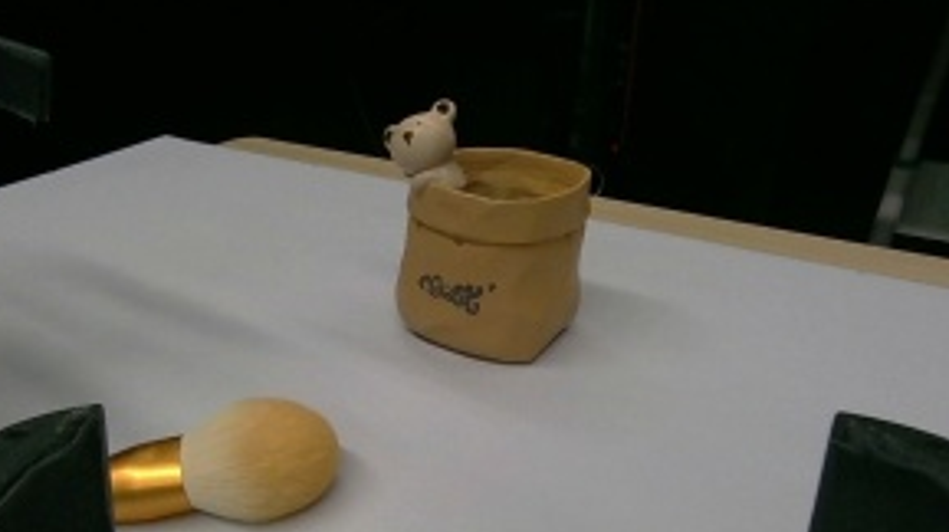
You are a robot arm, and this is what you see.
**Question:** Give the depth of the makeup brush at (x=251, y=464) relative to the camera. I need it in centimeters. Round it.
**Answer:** 23 centimeters, roughly.

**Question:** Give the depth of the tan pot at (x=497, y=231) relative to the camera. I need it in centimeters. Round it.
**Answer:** 29 centimeters, roughly.

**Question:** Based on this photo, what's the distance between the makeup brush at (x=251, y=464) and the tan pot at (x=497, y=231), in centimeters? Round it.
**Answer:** Close to 14 centimeters.

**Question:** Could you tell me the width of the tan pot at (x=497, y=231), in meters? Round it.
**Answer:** Around 0.07 meters, I'd say.

